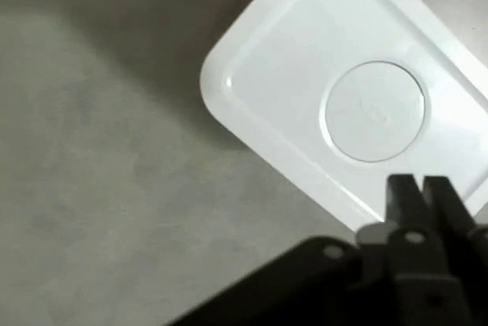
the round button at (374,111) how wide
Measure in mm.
The round button at (374,111): about 49 mm.
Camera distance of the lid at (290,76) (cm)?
Its depth is about 26.9 cm.
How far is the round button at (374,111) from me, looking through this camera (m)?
Its depth is about 0.279 m.
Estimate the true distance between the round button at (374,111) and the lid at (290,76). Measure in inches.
Just about 1.7 in.
